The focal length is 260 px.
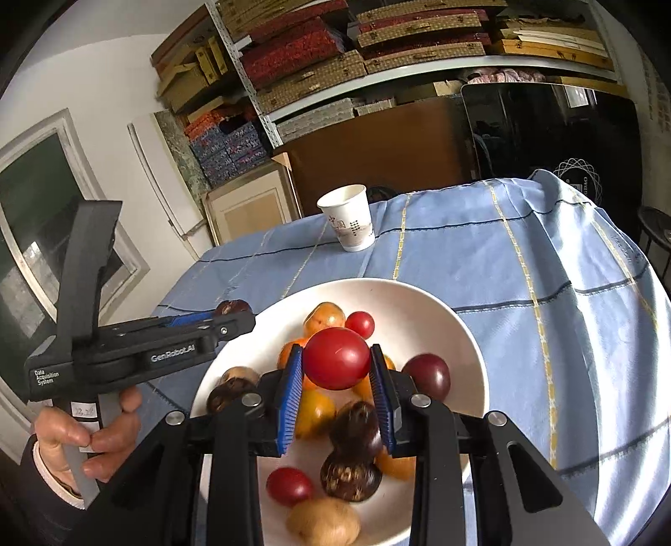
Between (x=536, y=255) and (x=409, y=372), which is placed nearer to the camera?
(x=409, y=372)

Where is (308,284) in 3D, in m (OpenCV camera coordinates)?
(-0.041, -0.003, 0.366)

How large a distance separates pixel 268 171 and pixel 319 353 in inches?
50.75

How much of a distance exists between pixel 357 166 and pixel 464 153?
0.495 meters

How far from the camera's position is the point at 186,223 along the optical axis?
1.360 metres

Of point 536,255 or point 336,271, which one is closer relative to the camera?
point 536,255

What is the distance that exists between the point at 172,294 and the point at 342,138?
0.958 m

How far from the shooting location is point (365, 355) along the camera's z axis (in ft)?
0.379

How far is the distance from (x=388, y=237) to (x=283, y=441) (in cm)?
34.1

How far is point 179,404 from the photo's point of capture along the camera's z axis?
0.862ft

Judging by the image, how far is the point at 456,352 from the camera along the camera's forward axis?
0.572 feet

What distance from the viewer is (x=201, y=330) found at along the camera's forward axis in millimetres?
124

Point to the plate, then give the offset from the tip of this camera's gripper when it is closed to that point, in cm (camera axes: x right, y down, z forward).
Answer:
(419, 298), offset (7.1, -2.6, 9.1)

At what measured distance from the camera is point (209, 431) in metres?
0.065

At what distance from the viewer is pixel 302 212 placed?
1281 millimetres

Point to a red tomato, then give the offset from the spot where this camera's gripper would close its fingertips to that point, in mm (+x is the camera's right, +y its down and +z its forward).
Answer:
(336, 358), offset (-2, -5, -20)

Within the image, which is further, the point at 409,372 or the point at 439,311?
the point at 439,311

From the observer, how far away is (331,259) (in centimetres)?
39.4

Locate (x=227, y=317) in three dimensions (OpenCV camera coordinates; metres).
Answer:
(-0.080, 0.023, 0.176)
